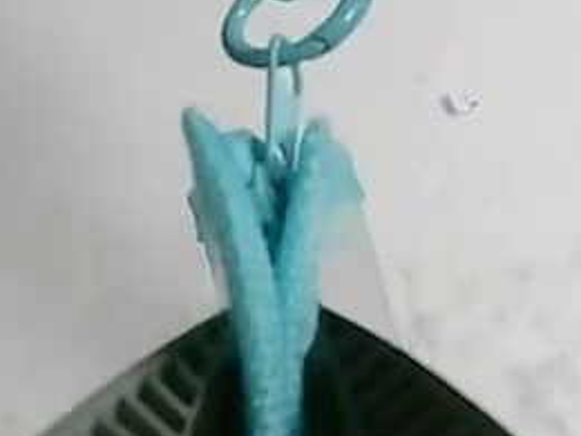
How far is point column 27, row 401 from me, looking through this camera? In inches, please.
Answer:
15.4 inches
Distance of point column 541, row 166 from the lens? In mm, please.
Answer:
475 millimeters
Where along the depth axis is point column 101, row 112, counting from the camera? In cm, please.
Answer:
48.5 centimeters
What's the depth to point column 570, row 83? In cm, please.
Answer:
50.9 centimeters
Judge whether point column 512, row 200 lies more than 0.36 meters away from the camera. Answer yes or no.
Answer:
yes
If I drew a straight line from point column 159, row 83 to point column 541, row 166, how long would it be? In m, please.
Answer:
0.190 meters
